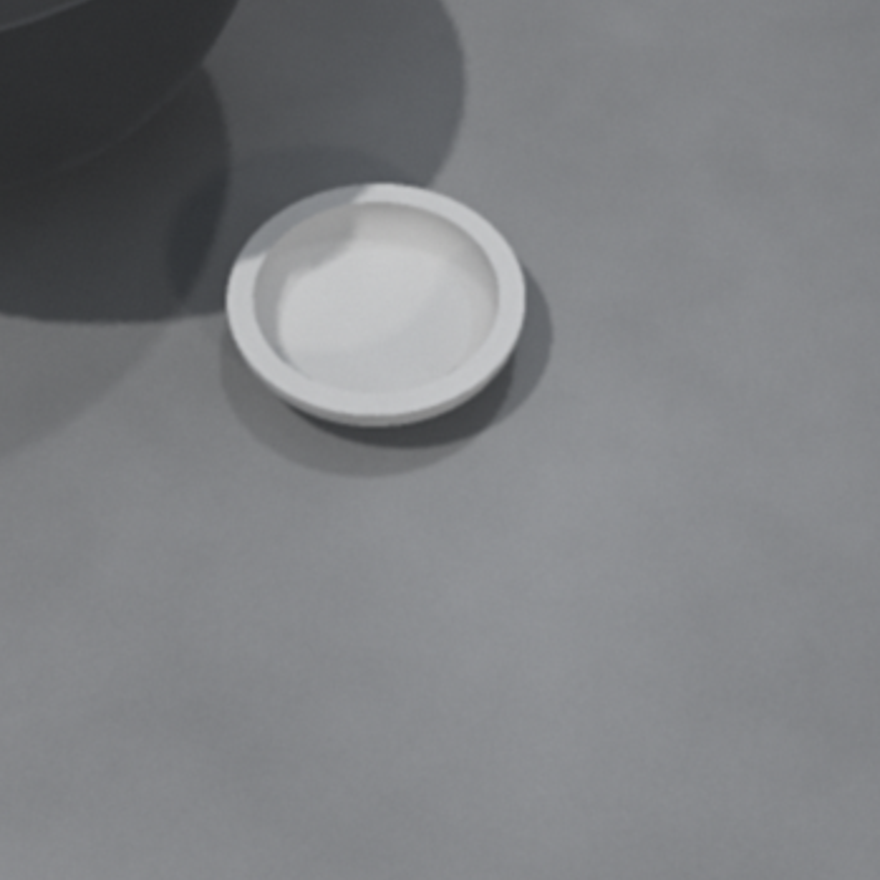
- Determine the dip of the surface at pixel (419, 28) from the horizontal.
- 0 deg
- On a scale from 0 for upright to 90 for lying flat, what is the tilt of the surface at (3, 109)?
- 9 deg
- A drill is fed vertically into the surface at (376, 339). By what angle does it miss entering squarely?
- 0 deg
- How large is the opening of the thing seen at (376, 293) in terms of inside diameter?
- 4.5 centimetres
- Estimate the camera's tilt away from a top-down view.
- 34 deg
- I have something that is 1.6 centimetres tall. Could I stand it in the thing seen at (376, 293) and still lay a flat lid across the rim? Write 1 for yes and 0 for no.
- 0
